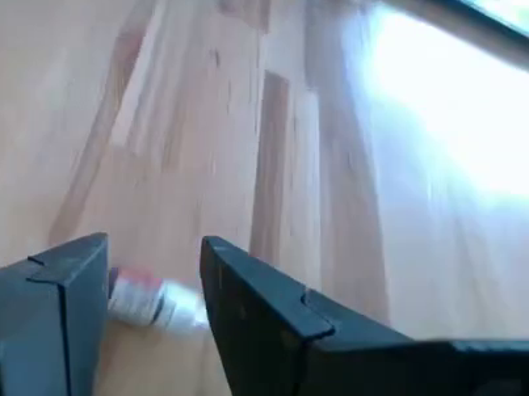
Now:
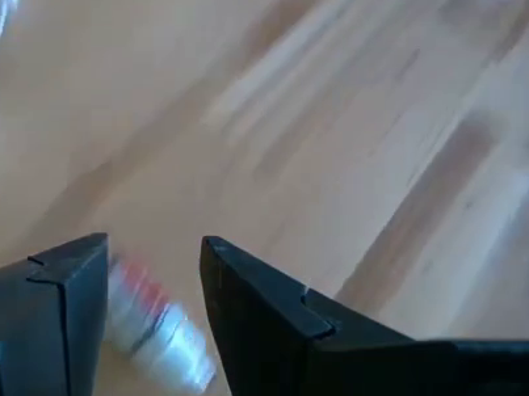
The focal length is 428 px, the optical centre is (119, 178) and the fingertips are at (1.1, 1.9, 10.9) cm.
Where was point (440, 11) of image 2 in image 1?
[218, 10]
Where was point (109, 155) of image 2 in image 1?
[61, 203]
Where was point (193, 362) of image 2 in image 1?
[200, 314]
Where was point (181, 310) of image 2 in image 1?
[179, 285]
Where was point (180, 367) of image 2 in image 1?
[188, 318]
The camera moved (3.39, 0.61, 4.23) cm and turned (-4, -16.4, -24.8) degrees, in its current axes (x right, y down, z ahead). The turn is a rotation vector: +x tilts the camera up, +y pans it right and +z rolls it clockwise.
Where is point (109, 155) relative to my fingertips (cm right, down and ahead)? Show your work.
In image 1: (61, 203)
Lens distortion: small
Corrected for the turn = (61, 203) rotated by (4, 16.4, 24.8) degrees = (182, 173)
Parallax in x = 182 - 109 = 73 px
Pixels from centre = 182 - 119 = 63 px
Depth = (focal length * move right - pixels from centre * move ahead) / parallax = (428 * 3.39 - 63 * 4.23) / 73 = (1450.92 - 266.49) / 73 = 1184.43 / 73 = 16.2 cm
Right of the camera = (x - centre x) * depth / focal length = (109 - 119) * 16.2 / 428 = -0.4 cm
Down from the camera = (y - centre y) * depth / focal length = (155 - 178) * 16.2 / 428 = -0.9 cm
Offset = (right, down, depth) - fingertips = (-0.4, -0.9, 16.2) - (1.1, 1.9, 10.9) = (-1.5, -2.8, 5.3) cm
If I closed now, would that point be between the fingertips? no
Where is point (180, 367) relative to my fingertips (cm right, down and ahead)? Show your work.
In image 1: (188, 318)
Lens distortion: small
Corrected for the turn = (188, 318) rotated by (4, 16.4, 24.8) degrees = (251, 338)
Parallax in x = 251 - 180 = 71 px
Pixels from centre = 251 - 119 = 132 px
Depth = (focal length * move right - pixels from centre * move ahead) / parallax = (428 * 3.39 - 132 * 4.23) / 71 = (1450.92 - 558.36) / 71 = 892.56 / 71 = 12.6 cm
Right of the camera = (x - centre x) * depth / focal length = (180 - 119) * 12.6 / 428 = 1.8 cm
Down from the camera = (y - centre y) * depth / focal length = (367 - 178) * 12.6 / 428 = 5.6 cm
Offset = (right, down, depth) - fingertips = (1.8, 5.6, 12.6) - (1.1, 1.9, 10.9) = (0.7, 3.7, 1.7) cm
If I closed now, would that point be between the fingertips? no
